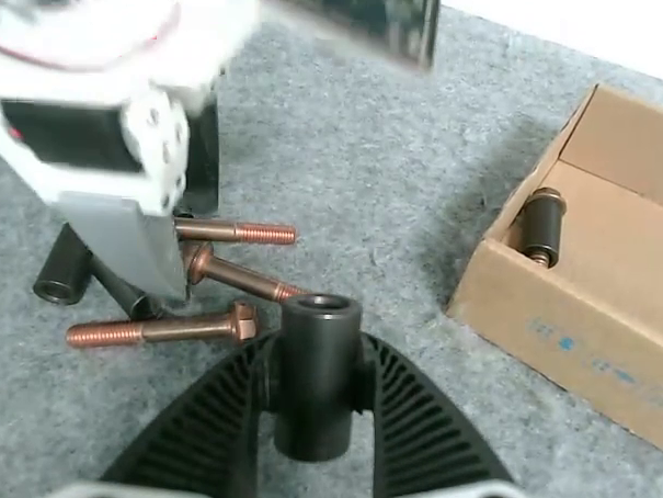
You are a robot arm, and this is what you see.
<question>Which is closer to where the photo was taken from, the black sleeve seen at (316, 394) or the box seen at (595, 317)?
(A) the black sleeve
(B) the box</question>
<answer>A</answer>
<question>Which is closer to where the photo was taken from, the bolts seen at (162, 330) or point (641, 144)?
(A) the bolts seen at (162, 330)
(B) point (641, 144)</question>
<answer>A</answer>
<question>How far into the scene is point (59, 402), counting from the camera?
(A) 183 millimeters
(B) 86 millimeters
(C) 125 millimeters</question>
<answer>A</answer>
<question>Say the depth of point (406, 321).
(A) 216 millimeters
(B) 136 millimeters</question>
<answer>A</answer>
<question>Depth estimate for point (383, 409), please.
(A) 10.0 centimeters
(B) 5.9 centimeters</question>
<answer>A</answer>
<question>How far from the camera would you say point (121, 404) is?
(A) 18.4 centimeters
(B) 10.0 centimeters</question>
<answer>A</answer>
